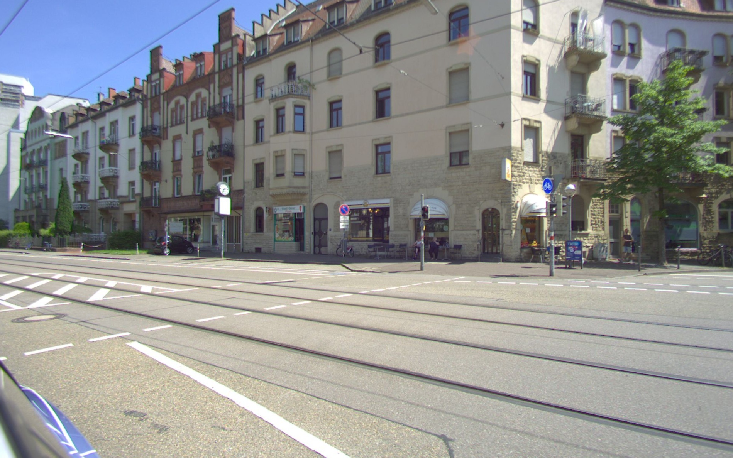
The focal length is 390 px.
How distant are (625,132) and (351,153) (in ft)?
50.6

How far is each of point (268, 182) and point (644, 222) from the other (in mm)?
25494

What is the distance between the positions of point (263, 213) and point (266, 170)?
4.31 meters

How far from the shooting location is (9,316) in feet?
24.0

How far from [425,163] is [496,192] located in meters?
4.48

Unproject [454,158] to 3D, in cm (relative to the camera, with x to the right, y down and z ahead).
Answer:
(504, -395, 2226)

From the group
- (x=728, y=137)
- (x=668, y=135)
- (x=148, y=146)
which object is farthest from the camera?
(x=148, y=146)

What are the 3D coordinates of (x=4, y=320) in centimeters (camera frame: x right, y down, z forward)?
(-659, 163, 692)

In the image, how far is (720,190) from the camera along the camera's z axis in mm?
24342

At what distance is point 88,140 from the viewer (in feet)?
158

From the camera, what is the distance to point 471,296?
9668mm

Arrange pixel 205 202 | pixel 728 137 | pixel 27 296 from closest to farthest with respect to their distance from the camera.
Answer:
pixel 27 296, pixel 728 137, pixel 205 202

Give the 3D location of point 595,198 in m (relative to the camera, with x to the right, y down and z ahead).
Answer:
(13.23, -1.71, 22.45)

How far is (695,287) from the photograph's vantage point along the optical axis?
11843mm

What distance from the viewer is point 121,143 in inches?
1688

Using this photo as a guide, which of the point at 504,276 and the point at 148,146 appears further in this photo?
the point at 148,146

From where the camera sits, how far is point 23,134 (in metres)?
71.8

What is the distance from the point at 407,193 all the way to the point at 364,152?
165 inches

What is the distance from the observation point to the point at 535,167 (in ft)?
68.1

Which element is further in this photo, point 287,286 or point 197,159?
point 197,159

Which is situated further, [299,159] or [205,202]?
[205,202]

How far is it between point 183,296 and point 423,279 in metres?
8.63

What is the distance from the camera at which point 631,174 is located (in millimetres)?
23292
